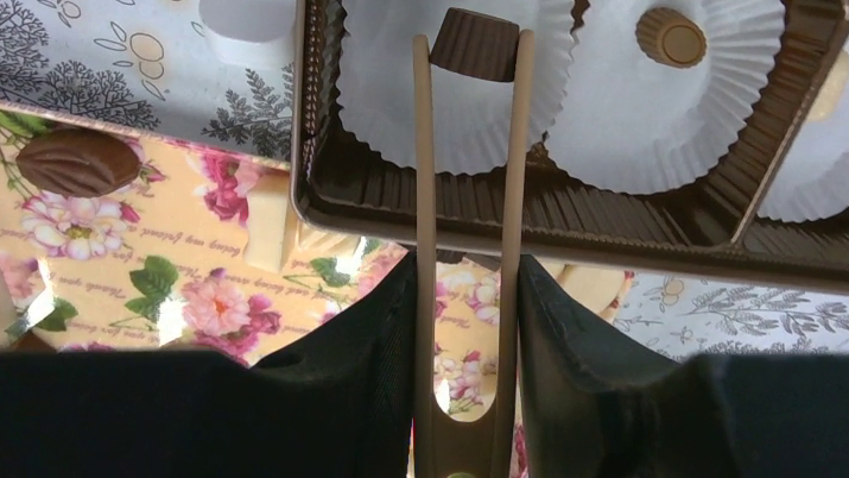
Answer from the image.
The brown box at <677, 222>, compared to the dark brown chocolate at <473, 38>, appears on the right side in the image.
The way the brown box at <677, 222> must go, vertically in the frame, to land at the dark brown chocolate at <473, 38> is up.
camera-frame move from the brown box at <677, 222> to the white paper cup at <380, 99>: 113 mm to the left, 45 mm up and 18 mm back
